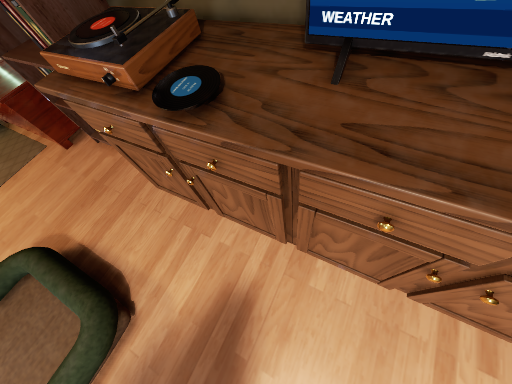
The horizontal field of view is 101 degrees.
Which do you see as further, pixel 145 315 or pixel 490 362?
pixel 145 315

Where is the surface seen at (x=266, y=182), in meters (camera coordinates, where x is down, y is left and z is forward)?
(-0.026, -0.028, 0.574)

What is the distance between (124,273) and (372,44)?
1.454 metres

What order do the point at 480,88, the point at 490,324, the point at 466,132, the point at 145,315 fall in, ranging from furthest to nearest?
the point at 145,315 → the point at 490,324 → the point at 480,88 → the point at 466,132

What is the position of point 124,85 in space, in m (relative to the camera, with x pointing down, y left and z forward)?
(-0.299, 0.369, 0.595)

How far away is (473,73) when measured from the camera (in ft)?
1.449

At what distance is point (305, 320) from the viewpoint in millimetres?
951

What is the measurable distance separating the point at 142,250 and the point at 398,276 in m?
1.260

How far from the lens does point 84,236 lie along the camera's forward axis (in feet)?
4.445

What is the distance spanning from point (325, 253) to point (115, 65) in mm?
929

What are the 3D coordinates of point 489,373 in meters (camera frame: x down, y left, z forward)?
(0.669, -0.861, 0.783)

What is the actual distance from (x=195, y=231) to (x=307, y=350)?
0.805m

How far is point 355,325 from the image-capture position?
3.000 ft

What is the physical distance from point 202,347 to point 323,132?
1.050 m

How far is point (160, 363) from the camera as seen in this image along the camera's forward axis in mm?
953

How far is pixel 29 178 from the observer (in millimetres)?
1715

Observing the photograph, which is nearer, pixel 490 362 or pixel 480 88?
pixel 480 88

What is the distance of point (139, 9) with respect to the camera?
72.2 centimetres

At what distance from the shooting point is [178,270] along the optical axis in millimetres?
1152

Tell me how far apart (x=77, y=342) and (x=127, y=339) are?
20.9 centimetres

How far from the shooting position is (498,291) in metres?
0.491

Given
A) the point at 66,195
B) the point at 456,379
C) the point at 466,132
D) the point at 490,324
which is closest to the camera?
the point at 466,132

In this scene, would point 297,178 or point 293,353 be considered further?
point 293,353
